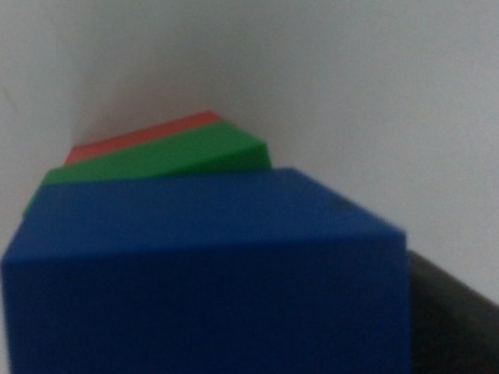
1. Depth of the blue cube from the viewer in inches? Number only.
4.1
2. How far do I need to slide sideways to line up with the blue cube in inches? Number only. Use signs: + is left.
-0.1
